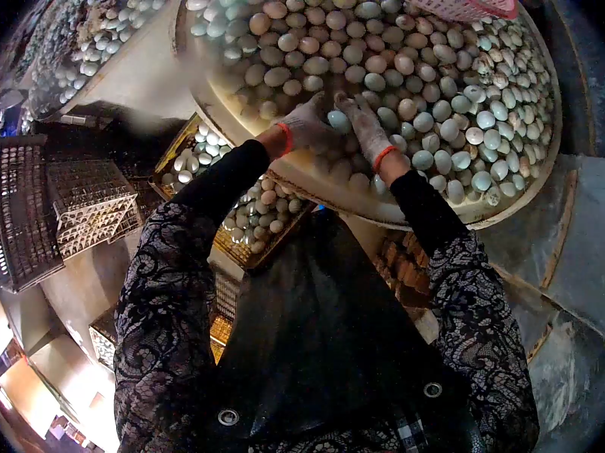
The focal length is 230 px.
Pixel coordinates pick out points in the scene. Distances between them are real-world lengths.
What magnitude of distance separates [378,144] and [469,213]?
0.824 ft

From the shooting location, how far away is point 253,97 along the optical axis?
0.389m

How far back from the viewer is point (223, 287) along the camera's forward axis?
1342 millimetres

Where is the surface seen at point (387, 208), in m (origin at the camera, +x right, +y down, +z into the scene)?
(0.153, -0.033, 0.397)

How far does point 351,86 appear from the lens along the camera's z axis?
0.389 m

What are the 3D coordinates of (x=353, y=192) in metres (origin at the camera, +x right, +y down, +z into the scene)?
(0.091, -0.062, 0.408)

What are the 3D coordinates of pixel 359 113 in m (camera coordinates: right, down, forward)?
(0.097, -0.194, 0.355)

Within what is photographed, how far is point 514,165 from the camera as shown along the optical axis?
1.142 feet

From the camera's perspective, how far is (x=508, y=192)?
1.200 feet

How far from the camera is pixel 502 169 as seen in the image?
35.9cm

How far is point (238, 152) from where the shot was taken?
0.910 ft

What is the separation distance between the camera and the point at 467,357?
0.467 feet

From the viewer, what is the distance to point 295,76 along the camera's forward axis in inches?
15.16
